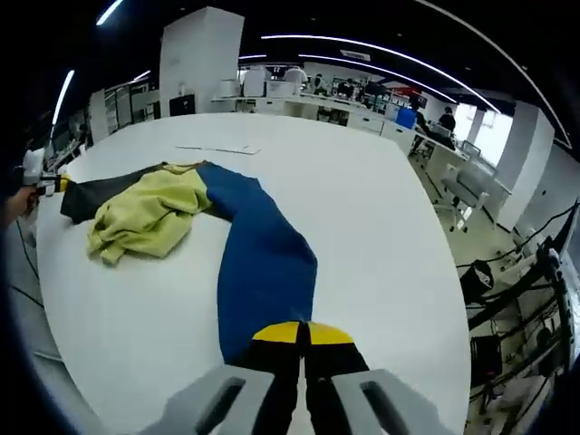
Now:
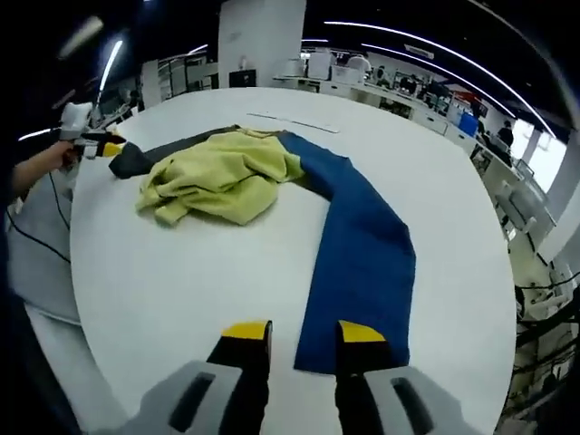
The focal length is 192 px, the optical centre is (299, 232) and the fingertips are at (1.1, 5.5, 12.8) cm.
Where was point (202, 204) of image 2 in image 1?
[132, 244]
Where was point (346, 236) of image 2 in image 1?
[245, 254]
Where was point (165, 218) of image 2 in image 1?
[108, 259]
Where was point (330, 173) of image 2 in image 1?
[234, 198]
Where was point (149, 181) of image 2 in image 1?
[93, 228]
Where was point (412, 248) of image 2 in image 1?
[314, 256]
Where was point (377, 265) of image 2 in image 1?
[276, 275]
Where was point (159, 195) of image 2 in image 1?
[102, 239]
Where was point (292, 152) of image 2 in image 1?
[205, 184]
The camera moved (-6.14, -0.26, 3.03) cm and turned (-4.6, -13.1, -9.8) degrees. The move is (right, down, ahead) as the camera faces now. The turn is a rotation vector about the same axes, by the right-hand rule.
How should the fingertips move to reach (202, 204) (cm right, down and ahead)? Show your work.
In image 1: (132, 244)
Lens distortion: too large to triangulate
Depth ≈ 19.0 cm
Right of the camera ≈ -10.7 cm
Down from the camera ≈ -3.2 cm
From the fingertips = (right, down, depth) − fingertips = (-10.7, -3.2, 19.0) − (1.1, 5.5, 12.8) = (-11.8, -8.7, 6.2) cm
If I closed now, would that point be between the fingertips? no
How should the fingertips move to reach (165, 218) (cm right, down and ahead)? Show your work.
In image 1: (108, 259)
Lens distortion: too large to triangulate
Depth ≈ 18.4 cm
Right of the camera ≈ -15.7 cm
Down from the camera ≈ -1.7 cm
From the fingertips = (right, down, depth) − fingertips = (-15.7, -1.7, 18.4) − (1.1, 5.5, 12.8) = (-16.8, -7.2, 5.6) cm
If I closed now, would that point be between the fingertips? no
